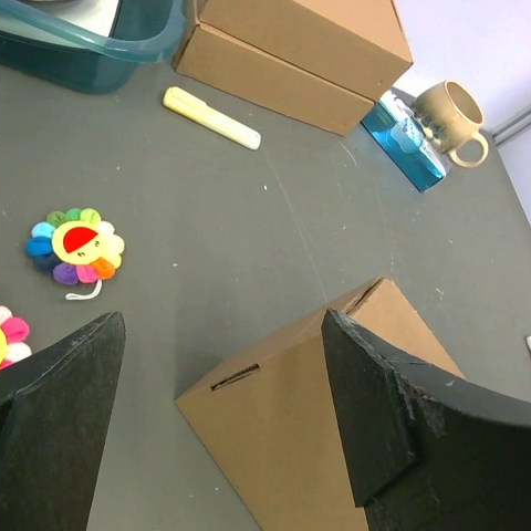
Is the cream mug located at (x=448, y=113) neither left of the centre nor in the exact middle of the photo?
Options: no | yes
yes

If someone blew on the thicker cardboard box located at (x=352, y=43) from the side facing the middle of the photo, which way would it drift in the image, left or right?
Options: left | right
right

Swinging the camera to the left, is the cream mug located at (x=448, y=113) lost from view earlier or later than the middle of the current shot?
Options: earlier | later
earlier

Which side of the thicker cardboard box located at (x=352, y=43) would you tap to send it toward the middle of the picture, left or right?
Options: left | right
right

